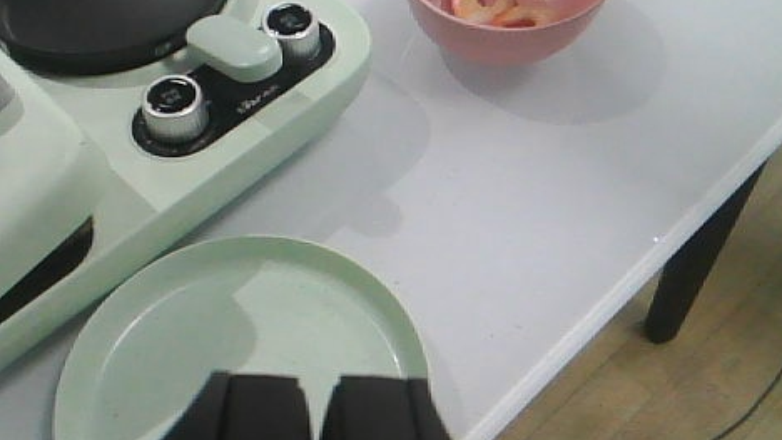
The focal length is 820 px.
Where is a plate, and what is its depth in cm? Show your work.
Location: (249, 303)
Edge pixels: (56, 398), (397, 302)
Size in pixels = sqrt((397 - 56)^2 + (398 - 302)^2) = 354 px
Physical size: about 17.6 cm
Distance = focal length * physical size / size in pixels = 820 * 17.6 / 354 = 40.8 cm
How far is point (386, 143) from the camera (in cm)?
51.2
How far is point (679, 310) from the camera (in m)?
1.218
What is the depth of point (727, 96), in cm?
52.0
